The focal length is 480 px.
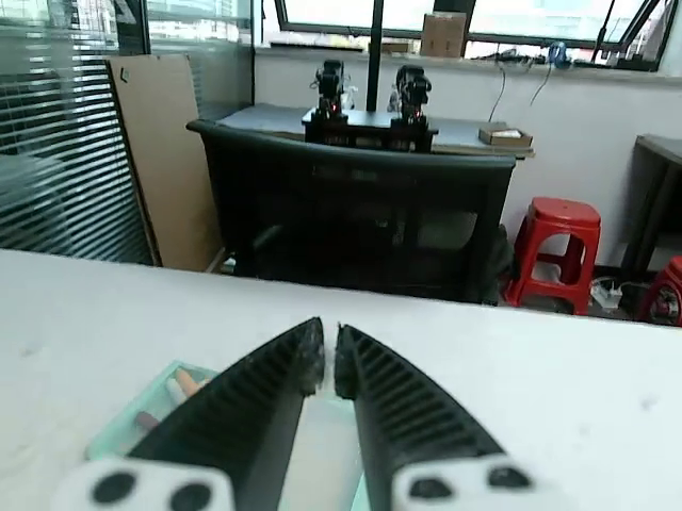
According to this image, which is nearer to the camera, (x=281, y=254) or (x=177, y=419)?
(x=177, y=419)

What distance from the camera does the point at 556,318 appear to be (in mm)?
595

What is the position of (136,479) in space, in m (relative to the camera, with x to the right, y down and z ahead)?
(-0.032, 0.034, 0.072)

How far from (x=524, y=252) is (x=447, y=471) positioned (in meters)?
1.803

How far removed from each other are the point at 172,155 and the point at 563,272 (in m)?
1.445

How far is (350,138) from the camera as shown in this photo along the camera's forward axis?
1.235m

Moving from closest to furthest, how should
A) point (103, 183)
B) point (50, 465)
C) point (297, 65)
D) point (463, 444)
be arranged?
point (463, 444)
point (50, 465)
point (103, 183)
point (297, 65)

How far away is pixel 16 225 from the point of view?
910 mm

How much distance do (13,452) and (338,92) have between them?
3.322 ft

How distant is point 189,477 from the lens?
0.074 meters

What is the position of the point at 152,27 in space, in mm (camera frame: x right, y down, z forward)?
(-503, -581, 1225)

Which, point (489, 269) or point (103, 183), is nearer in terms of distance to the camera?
point (489, 269)

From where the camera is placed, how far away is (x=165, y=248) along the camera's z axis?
1.198 m

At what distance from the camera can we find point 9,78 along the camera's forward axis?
85.7cm

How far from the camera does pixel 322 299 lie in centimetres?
60.6

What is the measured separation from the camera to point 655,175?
177.0cm

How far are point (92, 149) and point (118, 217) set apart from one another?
0.583 feet

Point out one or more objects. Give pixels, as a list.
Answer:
- black mesh chair [352, 203]
